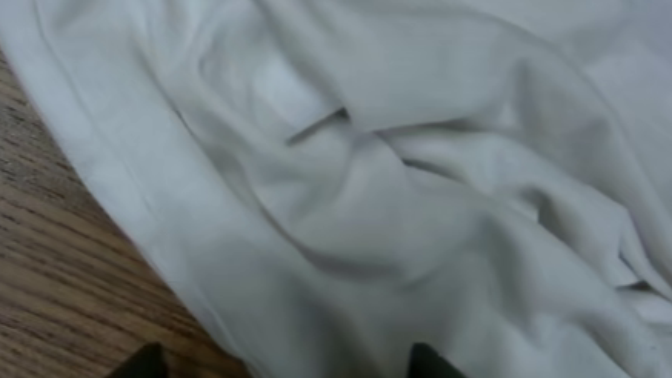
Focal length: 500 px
What's the camera's distance to the spot at pixel x=523, y=295?
[1] 11.5 cm [2] 24.7 cm
[1] 11.5 cm

what is distance of the spot at pixel x=345, y=331 to the camera
[1] 11.0 cm [2] 22.8 cm [3] 15.8 cm [4] 7.7 cm
[1] 11.0 cm

From this vantage point, how far off is the spot at pixel x=29, y=377?
[1] 10.1 cm [2] 16.5 cm [3] 6.2 cm [4] 27.0 cm
[1] 10.1 cm

Please report the distance between the lens and the spot at pixel x=225, y=182.
[1] 5.2 cm [2] 2.6 cm [3] 10.8 cm
[3] 10.8 cm

is the spot at pixel x=412, y=125 further away than 26 cm from cam
[1] Yes [2] No
[2] No

How far away from the viewer does the spot at pixel x=336, y=177 sit?
[1] 5.2 cm [2] 11.2 cm
[2] 11.2 cm

